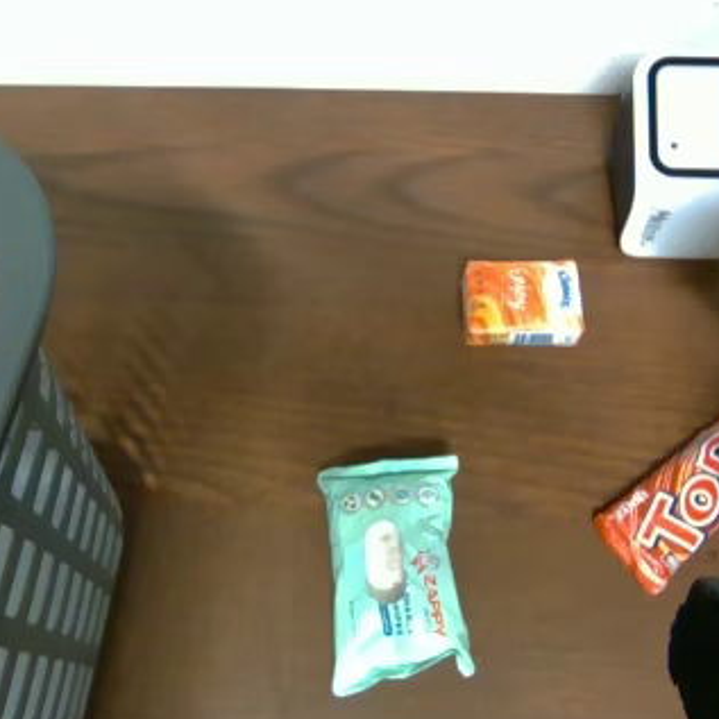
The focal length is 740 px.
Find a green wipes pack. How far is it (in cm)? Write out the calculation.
Pixel: (388, 495)
Edge pixels: (385, 461), (402, 675)
Span in the image = √((402 - 385)² + (675 - 461)²) = 215 px
Real span ≈ 11.9 cm
Distance from the camera = focal length × real span / span in the image = 740 × 11.9 / 215 = 41.0 cm
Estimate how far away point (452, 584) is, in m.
0.404
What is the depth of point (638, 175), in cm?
48.5
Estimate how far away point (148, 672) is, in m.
0.421
